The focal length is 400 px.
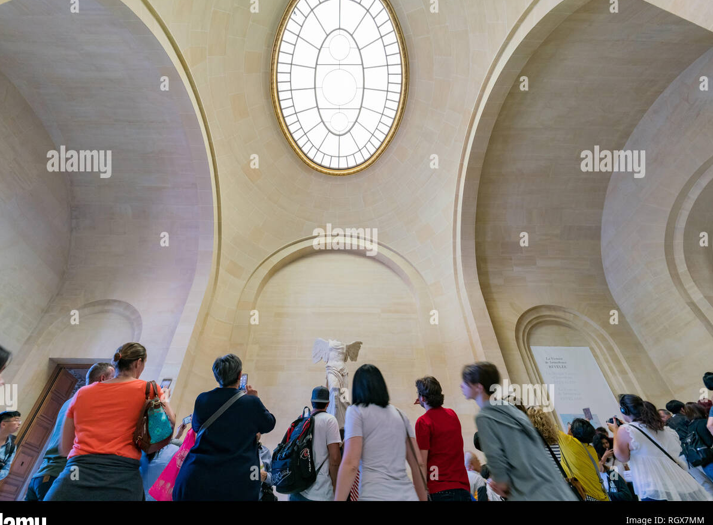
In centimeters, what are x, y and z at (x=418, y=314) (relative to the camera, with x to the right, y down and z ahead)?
(150, 128, 984)

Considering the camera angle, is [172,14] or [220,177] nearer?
[172,14]

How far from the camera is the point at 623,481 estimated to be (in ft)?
13.9

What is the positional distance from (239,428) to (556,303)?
8.94m

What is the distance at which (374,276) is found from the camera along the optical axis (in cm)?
1040

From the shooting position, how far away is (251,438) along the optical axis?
2640 mm

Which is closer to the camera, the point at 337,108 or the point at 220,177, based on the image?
the point at 220,177

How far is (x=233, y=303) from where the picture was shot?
9.13 metres

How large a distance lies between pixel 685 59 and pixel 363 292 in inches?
310

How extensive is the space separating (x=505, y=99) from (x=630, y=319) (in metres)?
5.76

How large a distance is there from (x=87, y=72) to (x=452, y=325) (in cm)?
880

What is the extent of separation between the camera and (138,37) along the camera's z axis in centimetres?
659

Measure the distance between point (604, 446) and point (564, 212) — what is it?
20.2 feet

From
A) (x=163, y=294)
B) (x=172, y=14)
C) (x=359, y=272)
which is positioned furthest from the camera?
(x=359, y=272)

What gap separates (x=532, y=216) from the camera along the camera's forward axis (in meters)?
10.0

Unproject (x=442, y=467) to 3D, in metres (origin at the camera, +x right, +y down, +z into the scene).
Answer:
(0.60, 1.44, 2.82)

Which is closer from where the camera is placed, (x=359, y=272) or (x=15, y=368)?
(x=15, y=368)

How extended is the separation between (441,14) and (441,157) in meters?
3.05

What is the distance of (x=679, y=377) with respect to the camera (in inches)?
326

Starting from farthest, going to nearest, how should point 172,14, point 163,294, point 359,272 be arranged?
1. point 359,272
2. point 163,294
3. point 172,14

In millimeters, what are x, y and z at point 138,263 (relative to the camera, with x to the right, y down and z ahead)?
(-5008, 23, 9116)

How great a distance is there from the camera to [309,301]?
32.2 feet

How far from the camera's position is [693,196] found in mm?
8523
